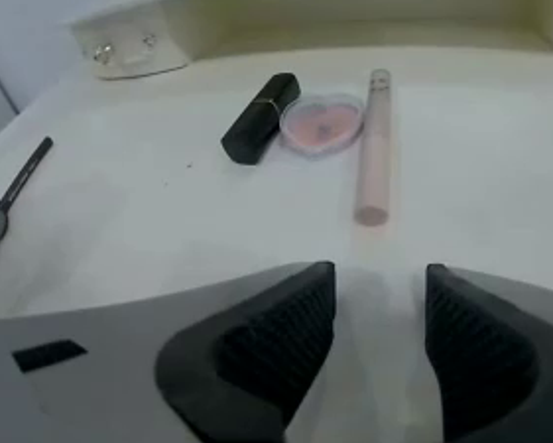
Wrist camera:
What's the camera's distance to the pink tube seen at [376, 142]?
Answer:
148mm
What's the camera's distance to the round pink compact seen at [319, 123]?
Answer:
177mm
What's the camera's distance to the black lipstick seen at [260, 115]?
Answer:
176mm
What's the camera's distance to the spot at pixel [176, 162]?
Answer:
207mm
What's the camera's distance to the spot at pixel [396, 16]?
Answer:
249mm
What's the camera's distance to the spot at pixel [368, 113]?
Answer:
166mm
